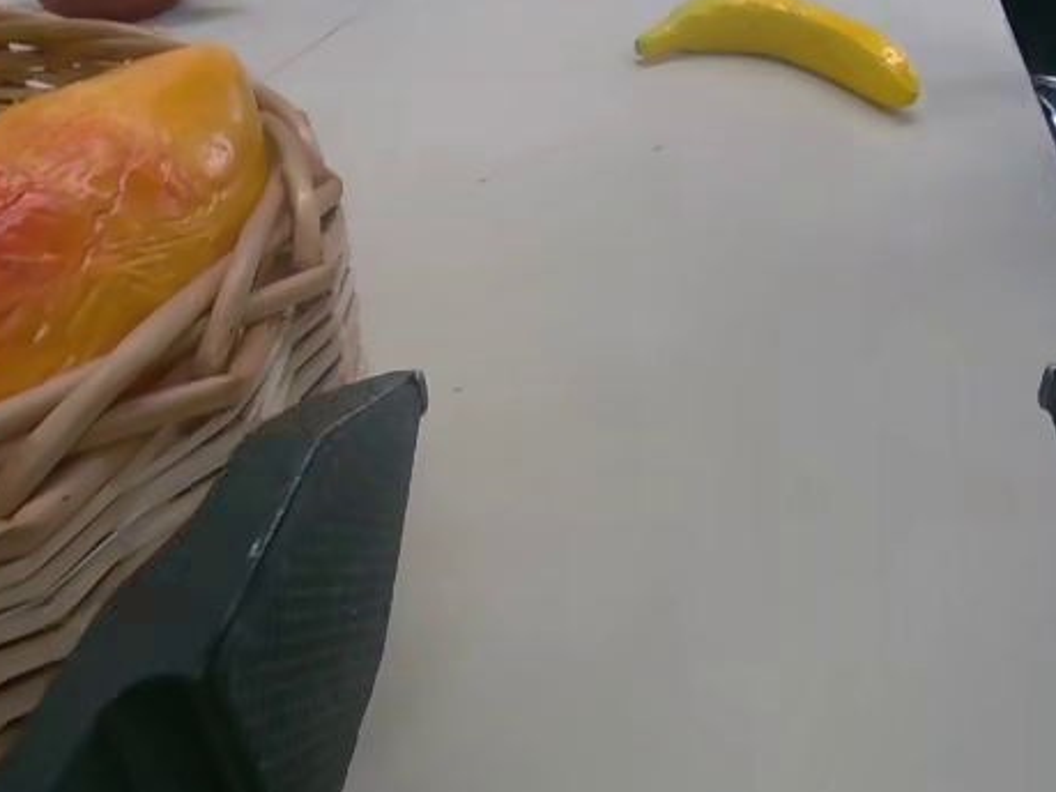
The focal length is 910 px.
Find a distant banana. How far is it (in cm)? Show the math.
Pixel: (785, 26)
Opposite edges: (664, 16), (914, 67)
Apparent size = sqrt((914 - 664)^2 + (67 - 16)^2) = 255 px
Actual size ≈ 14.1 cm
Distance = focal length * actual size / apparent size = 910 * 14.1 / 255 = 50.3 cm
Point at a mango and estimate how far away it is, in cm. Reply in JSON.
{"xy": [56, 226], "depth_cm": 12.1}
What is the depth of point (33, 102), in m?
0.15
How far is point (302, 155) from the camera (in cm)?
17.1
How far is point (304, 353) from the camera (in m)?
0.15
